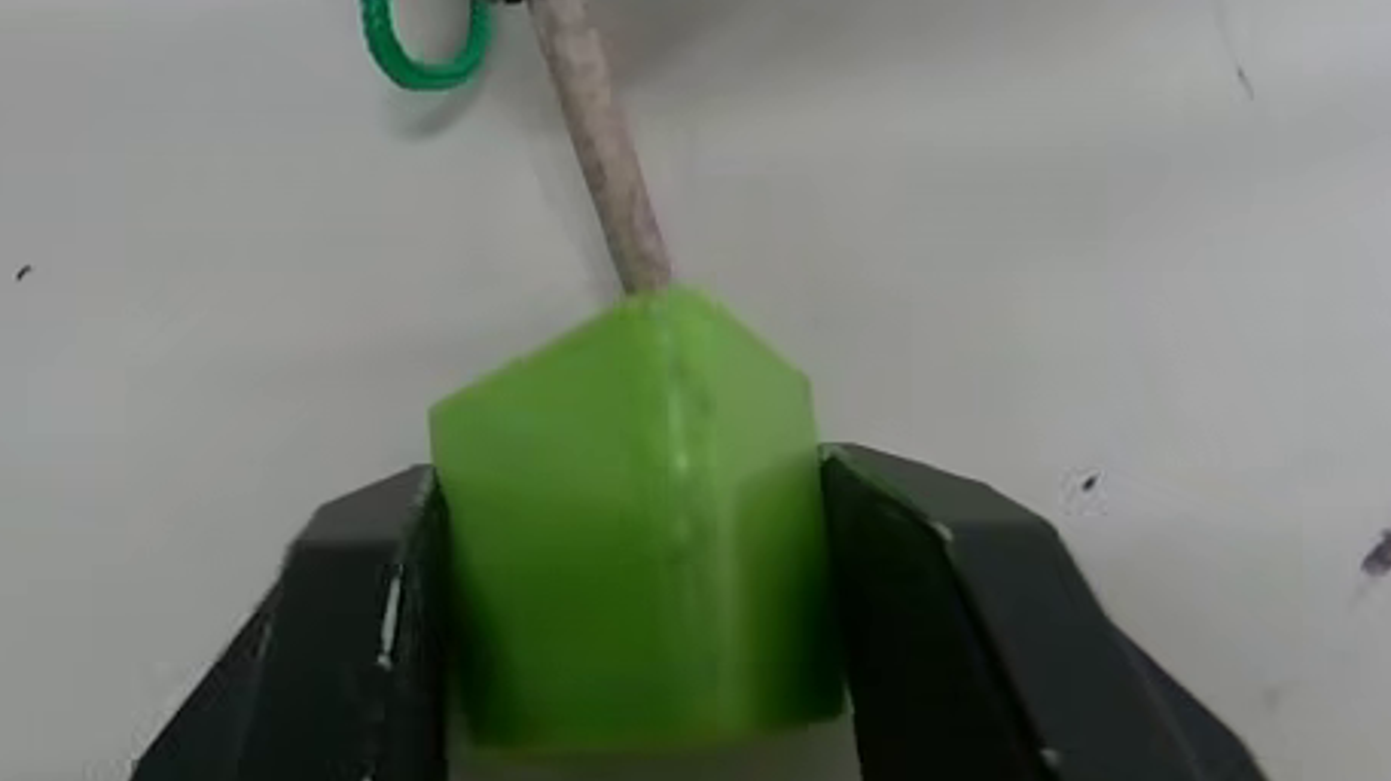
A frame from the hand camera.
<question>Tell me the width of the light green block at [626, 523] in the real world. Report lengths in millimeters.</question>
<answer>~28 mm.</answer>
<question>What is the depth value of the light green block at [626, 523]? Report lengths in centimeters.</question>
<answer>~7.9 cm.</answer>
